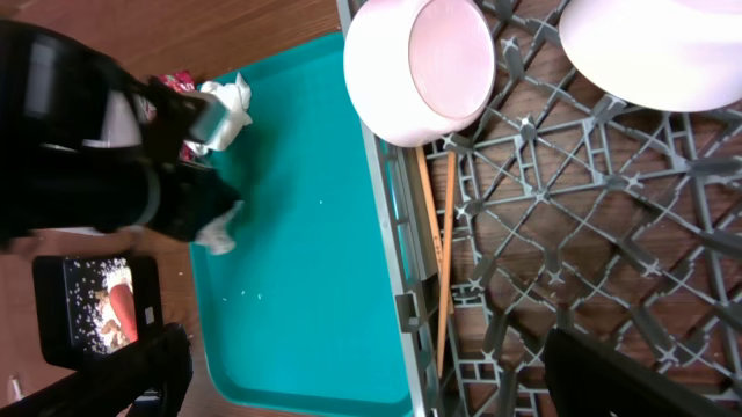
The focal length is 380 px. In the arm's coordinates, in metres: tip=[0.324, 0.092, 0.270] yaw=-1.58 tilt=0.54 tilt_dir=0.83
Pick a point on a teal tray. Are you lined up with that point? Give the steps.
Teal tray: pixel (303, 342)
Where the gripper would land: (490, 224)
Error right in the picture: about -0.208 m
Error up in the picture: about -0.153 m
Picture right, in the arm's axes = (cos(yaw), sin(yaw)) = (cos(-1.58), sin(-1.58)) = (-0.009, -1.000)
Picture up, in the arm's axes = (-sin(yaw), cos(yaw)) = (1.000, -0.009)
Move = error right * picture right + error up * picture up = -0.208 * (-0.009, -1.000) + (-0.153) * (1.000, -0.009) = (-0.151, 0.209) m
Goal = tip + move = (0.324, 0.092) + (-0.151, 0.209) = (0.173, 0.301) m
Length of the move = sqrt((-0.151)^2 + 0.209^2) = 0.258 m
Lined up (within 0.02 m)? 0.258 >= 0.02, so no
